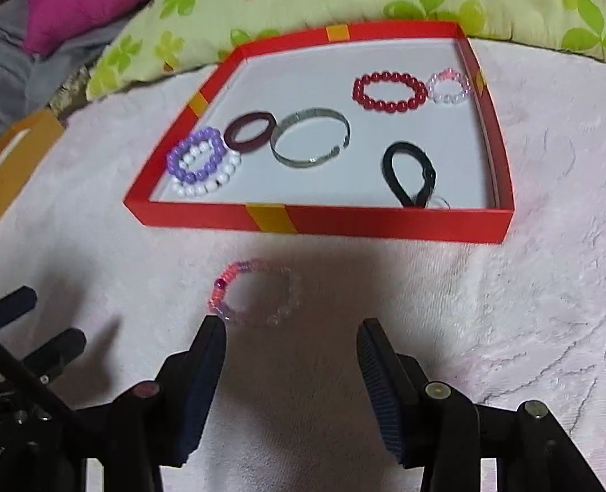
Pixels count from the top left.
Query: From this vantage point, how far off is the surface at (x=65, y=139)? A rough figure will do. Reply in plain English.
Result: The surface at (x=65, y=139) appears at a camera distance of 19 in.
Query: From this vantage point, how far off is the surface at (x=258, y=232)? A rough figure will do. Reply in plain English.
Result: The surface at (x=258, y=232) appears at a camera distance of 9 in.
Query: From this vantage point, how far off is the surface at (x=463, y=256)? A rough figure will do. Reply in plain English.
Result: The surface at (x=463, y=256) appears at a camera distance of 7 in.
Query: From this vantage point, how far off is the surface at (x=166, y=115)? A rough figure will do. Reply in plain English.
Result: The surface at (x=166, y=115) appears at a camera distance of 15 in.
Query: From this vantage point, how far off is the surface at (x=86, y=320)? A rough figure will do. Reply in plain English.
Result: The surface at (x=86, y=320) appears at a camera distance of 9 in.
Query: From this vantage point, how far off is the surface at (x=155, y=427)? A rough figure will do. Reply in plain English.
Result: The surface at (x=155, y=427) appears at a camera distance of 3 in.
